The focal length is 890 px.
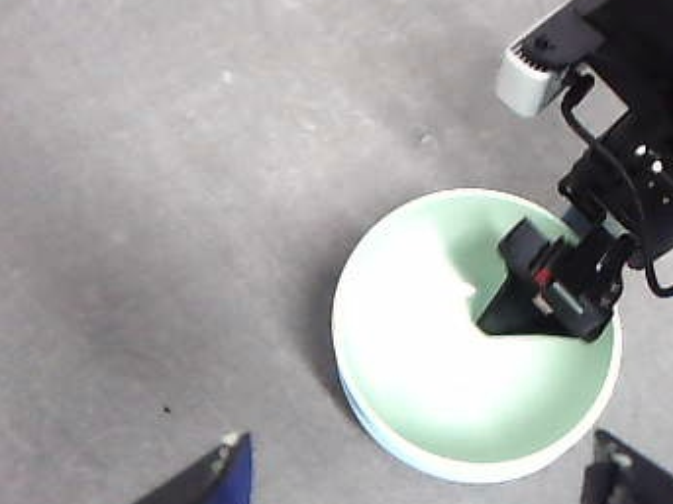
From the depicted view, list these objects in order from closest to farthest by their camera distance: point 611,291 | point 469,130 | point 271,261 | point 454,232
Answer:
point 611,291, point 454,232, point 271,261, point 469,130

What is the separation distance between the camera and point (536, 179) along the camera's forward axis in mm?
561

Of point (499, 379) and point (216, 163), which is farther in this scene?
point (216, 163)

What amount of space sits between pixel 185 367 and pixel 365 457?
0.109m

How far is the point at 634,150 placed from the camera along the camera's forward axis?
37.0 cm

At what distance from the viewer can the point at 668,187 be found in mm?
366

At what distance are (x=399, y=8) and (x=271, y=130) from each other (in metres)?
0.137

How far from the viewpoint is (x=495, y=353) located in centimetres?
48.1

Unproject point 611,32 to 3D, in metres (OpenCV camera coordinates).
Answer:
(0.105, -0.084, 0.335)

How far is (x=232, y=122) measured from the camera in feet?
1.860

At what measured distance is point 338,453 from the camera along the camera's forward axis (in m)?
0.470

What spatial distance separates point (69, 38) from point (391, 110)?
8.14 inches

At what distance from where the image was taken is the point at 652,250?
1.319 feet

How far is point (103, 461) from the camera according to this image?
46.2 cm

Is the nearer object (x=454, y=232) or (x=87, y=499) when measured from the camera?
(x=87, y=499)

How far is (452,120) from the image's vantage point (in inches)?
22.82

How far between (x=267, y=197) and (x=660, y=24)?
0.916ft

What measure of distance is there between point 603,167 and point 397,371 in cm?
16.0

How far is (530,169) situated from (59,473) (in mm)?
327

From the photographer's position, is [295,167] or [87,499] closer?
[87,499]

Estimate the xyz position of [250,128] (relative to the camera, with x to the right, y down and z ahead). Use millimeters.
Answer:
(-53, -77, 566)

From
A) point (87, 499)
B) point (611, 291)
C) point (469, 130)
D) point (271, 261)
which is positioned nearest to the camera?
point (611, 291)

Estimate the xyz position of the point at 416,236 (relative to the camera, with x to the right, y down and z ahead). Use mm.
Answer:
(44, -9, 486)
